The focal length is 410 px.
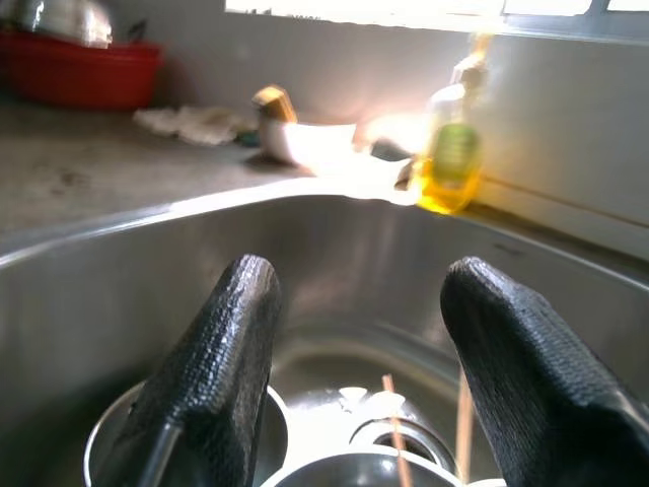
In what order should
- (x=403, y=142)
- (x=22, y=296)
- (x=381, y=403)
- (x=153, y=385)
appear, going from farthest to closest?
(x=403, y=142) → (x=381, y=403) → (x=22, y=296) → (x=153, y=385)

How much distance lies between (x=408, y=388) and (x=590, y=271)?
22.4cm

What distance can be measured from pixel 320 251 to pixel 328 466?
9.12 inches

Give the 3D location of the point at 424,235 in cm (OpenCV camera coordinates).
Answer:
(11.3, -0.4, 47.1)

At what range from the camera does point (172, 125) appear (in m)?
0.650

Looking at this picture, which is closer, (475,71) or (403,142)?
(475,71)

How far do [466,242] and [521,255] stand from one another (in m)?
0.056

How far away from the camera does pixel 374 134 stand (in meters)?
0.573

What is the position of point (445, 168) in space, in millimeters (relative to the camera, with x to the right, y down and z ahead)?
(129, -75, 439)

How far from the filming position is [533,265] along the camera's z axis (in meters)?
0.413

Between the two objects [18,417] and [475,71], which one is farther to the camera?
[475,71]

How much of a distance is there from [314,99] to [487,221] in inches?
12.78

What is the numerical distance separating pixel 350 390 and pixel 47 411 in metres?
0.285

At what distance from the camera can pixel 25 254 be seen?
26.0cm

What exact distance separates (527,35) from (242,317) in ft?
1.569

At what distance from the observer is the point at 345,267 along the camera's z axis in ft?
1.610

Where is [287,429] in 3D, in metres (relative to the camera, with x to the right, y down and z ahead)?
(-0.030, 0.153, 0.330)

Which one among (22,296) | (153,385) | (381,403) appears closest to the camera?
(153,385)

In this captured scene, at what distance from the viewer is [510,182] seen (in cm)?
46.9

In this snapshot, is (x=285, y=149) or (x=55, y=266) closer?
(x=55, y=266)

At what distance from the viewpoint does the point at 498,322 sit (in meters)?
0.076

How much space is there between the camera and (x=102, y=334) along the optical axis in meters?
0.314

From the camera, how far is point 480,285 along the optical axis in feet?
0.284
